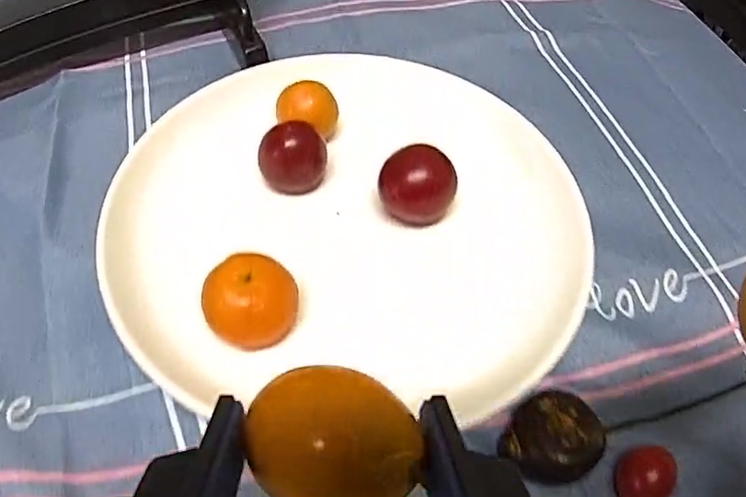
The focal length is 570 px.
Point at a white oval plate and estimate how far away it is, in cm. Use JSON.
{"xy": [469, 306], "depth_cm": 28.0}
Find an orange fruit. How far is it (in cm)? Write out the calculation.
Position in the image: (249, 297)
Opposite edges: (216, 266), (285, 335)
Apparent size = √((285 − 216)² + (335 − 266)²) = 98 px
True size ≈ 4.4 cm
Depth = focal length × true size / apparent size = 570 × 4.4 / 98 = 25.6 cm
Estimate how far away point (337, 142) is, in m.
0.344
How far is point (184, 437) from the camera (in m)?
0.244
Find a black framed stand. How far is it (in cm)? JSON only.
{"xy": [5, 61], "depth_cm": 36.1}
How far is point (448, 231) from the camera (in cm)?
30.6
